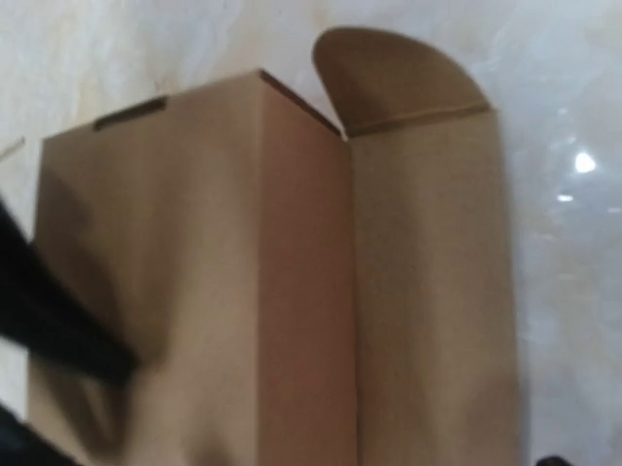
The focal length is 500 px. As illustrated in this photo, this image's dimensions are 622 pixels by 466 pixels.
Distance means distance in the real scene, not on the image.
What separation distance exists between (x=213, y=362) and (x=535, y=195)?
0.316 feet

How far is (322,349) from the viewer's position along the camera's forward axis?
5.09 inches

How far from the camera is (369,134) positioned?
156 mm

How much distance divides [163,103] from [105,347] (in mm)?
65

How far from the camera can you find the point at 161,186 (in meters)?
0.124

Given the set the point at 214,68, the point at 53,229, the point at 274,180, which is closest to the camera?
the point at 274,180

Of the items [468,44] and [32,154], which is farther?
[32,154]

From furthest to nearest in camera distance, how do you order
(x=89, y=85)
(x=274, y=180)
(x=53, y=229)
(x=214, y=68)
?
(x=89, y=85)
(x=214, y=68)
(x=53, y=229)
(x=274, y=180)

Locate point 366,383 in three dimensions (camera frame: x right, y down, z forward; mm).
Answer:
(18, 45, 145)

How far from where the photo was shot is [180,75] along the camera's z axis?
20.2cm

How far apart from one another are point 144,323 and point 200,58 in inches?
4.85

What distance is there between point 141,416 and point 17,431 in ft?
0.115

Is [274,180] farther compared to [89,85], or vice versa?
[89,85]

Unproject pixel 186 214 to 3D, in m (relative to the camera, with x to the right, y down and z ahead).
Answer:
(-0.029, -0.005, 0.119)

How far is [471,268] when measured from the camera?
0.136 m

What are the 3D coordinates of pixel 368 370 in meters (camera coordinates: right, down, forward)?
(0.019, 0.041, 0.145)

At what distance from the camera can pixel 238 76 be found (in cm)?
11.7

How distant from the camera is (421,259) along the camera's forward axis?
143 mm

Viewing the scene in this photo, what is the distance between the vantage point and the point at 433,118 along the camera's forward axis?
14.6 cm

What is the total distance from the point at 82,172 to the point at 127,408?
70 mm

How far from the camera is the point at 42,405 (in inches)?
5.35

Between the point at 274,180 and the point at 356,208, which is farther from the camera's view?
the point at 356,208

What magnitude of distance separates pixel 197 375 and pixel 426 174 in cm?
8.6
